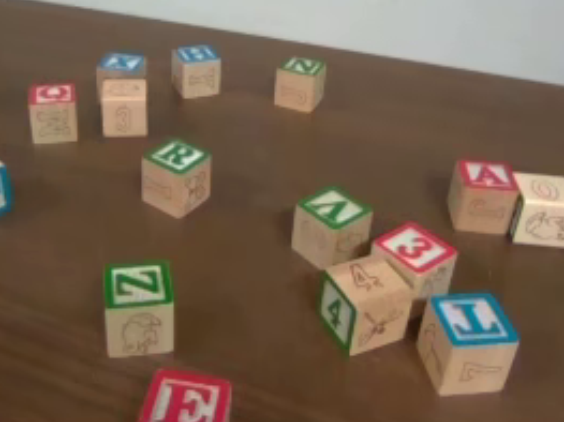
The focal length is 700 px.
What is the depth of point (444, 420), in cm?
29.1
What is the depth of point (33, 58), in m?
0.59
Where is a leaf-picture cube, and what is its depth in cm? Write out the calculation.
Location: (138, 288)
Edges: (137, 265), (141, 355)
Apparent span = sqrt((141 - 137)^2 + (355 - 265)^2) = 90 px
Physical span ≈ 4.0 cm
Depth = focal length * physical span / apparent span = 700 * 4.0 / 90 = 31.1 cm
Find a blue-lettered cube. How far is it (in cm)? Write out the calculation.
Location: (466, 339)
Edges: (468, 294), (468, 393)
Apparent span = 393 - 294 = 99 px
Physical span ≈ 4.2 cm
Depth = focal length * physical span / apparent span = 700 * 4.2 / 99 = 29.7 cm
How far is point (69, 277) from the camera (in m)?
0.36
